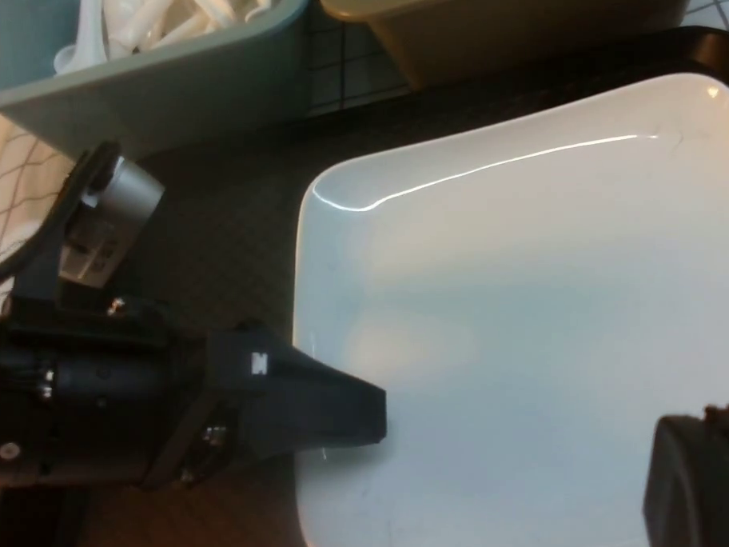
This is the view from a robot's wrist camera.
**Camera-to-large white plate seen at x=591, y=301 range? Answer in centimeters.**
34.2 cm.

**How distant is the large white plate seen at x=591, y=301 from the point at x=708, y=152? Answer in centimeters.**
The distance is about 10.3 cm.

**What's the z-distance of the black tray seen at x=231, y=220 from the camera? Answer in centimeters.**
Somewhere near 46.1 cm.

**What's the length of the vector from the point at x=351, y=357 to the black tray seen at x=231, y=220? Answer in centimeters.**
Close to 14.1 cm.

**Depth reading at the point at x=351, y=357? Answer in centimeters.**
Roughly 36.9 cm.

**Is the point at x=85, y=468 out past 50 cm from the camera? Return a boolean.**
False

**Now determine: the point at x=531, y=439 or the point at x=428, y=250, which is farther from the camera?**
the point at x=428, y=250

**I want to know how far the point at x=586, y=443 is from the camera. Answer in centimeters.**
That's 30.3 cm.

